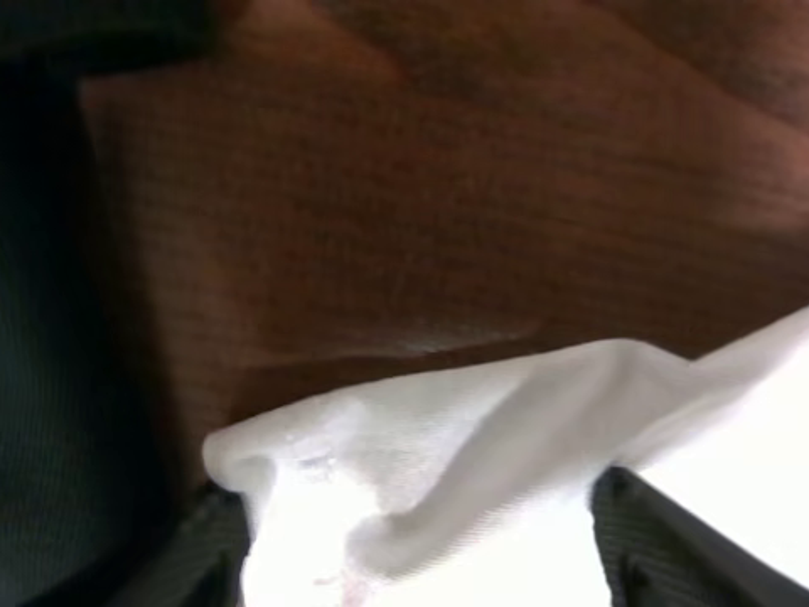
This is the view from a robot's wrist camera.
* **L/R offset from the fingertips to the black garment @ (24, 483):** 6.1 cm to the left
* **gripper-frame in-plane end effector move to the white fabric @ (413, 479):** 0.1 cm to the left / 0.6 cm up
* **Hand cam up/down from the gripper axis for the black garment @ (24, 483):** up
